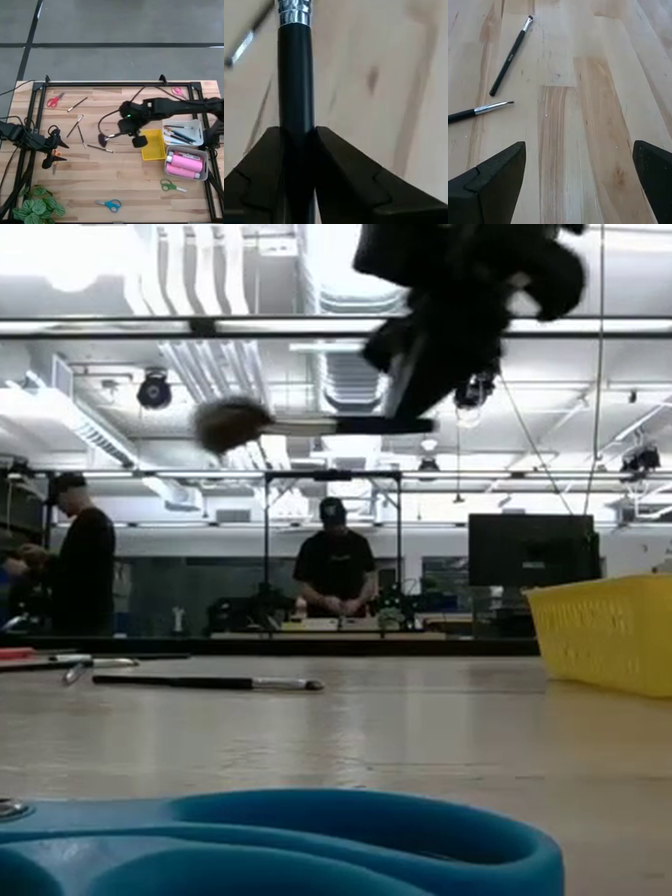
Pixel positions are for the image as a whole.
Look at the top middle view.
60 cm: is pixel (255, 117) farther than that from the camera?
No.
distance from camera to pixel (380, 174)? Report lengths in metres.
0.078
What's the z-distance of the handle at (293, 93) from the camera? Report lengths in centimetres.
10.3
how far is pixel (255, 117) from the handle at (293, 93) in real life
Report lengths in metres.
0.169
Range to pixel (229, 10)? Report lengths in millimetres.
265
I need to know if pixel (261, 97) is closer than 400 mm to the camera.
Yes.
